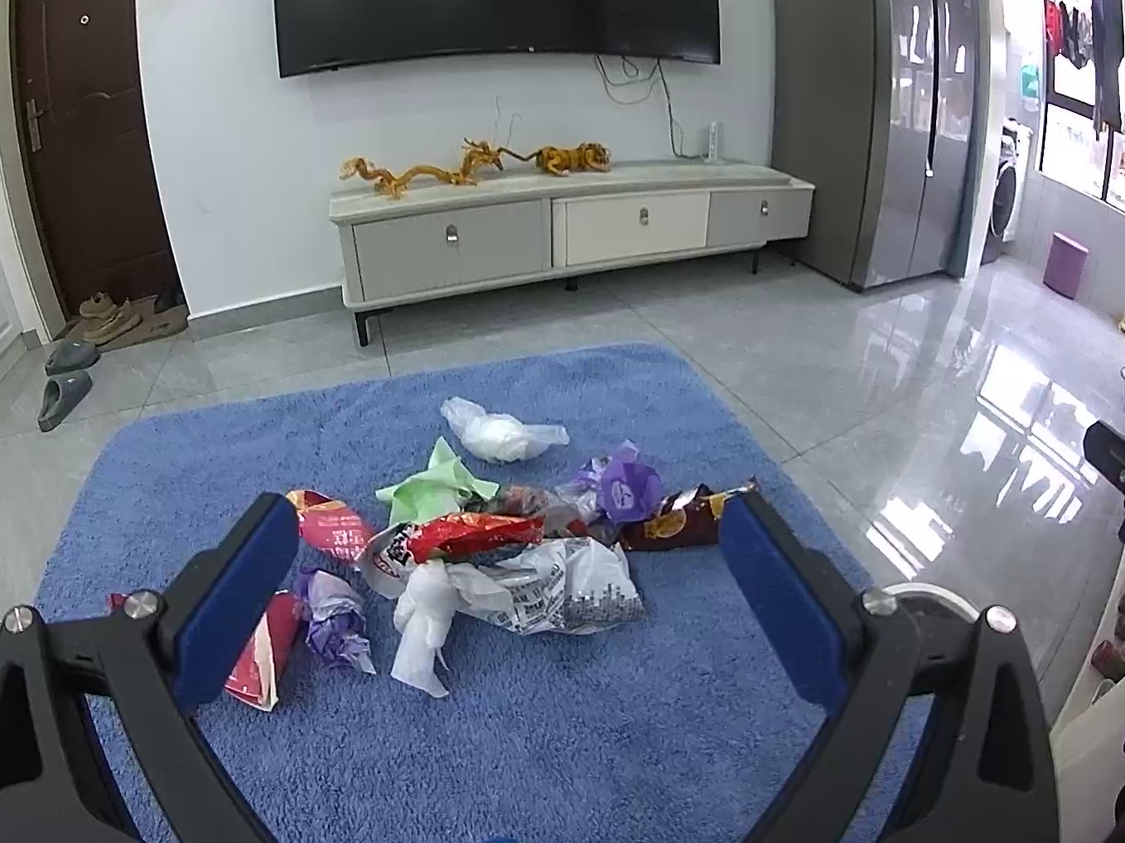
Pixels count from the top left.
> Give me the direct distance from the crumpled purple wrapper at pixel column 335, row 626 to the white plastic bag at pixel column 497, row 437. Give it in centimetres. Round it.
roughly 17 cm
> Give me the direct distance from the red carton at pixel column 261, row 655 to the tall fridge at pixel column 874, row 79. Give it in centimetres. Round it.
roughly 216 cm
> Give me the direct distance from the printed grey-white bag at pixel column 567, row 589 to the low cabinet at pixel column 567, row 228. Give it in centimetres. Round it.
roughly 139 cm
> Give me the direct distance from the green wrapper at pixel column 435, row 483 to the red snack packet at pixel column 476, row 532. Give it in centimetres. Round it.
roughly 5 cm
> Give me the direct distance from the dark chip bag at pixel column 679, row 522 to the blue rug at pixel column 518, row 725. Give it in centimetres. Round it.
roughly 15 cm
